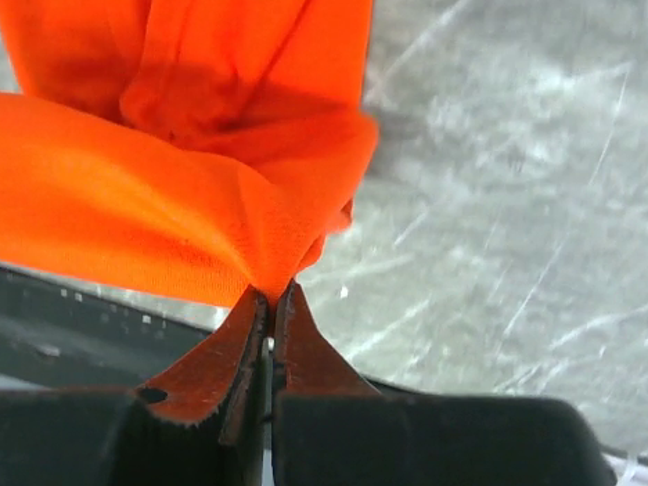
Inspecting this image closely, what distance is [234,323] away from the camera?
10.8cm

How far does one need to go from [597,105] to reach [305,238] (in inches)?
8.11

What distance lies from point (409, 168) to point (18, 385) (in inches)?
14.90

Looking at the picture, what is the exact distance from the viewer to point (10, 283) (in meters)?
0.390

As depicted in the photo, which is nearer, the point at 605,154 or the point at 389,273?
the point at 605,154

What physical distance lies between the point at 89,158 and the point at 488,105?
0.209 meters

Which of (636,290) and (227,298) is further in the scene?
(636,290)

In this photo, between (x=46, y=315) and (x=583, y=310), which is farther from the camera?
(x=46, y=315)

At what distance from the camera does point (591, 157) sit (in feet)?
0.987

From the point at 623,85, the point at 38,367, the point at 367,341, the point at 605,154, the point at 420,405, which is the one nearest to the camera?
the point at 420,405

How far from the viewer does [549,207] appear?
0.321 meters

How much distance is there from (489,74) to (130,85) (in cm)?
18.5

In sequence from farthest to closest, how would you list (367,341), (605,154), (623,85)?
(367,341) → (605,154) → (623,85)

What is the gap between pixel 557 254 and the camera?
1.117 feet

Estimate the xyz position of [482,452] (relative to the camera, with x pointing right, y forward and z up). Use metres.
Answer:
(0.009, 0.032, -0.012)

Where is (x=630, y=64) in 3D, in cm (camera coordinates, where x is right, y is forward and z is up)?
(15.0, 27.1, 8.8)

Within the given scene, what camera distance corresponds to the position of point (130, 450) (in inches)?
1.37

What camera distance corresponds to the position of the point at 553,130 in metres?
0.293

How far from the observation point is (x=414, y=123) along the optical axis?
29.7 centimetres

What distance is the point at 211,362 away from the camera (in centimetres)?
8.8

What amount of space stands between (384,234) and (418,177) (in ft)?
0.146

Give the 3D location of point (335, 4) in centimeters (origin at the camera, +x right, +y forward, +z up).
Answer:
(0.6, 25.8, 11.5)

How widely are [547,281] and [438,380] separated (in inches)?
4.53
